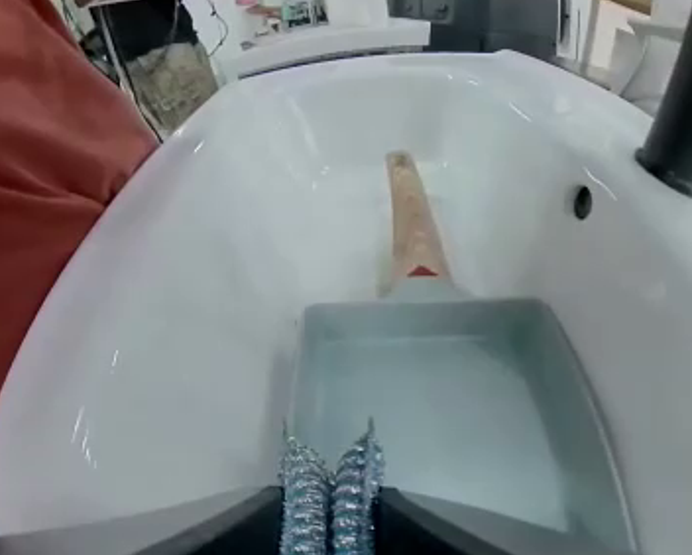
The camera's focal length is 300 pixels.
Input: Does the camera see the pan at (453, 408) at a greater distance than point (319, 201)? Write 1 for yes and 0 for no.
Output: 0
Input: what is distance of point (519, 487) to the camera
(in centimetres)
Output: 12.6 centimetres.
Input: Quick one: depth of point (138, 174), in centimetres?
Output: 18.2 centimetres.
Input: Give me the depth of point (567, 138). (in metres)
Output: 0.168 metres.
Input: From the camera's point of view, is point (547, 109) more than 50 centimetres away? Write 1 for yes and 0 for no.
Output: 0
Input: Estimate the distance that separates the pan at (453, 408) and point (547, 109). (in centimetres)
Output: 23.3 centimetres.
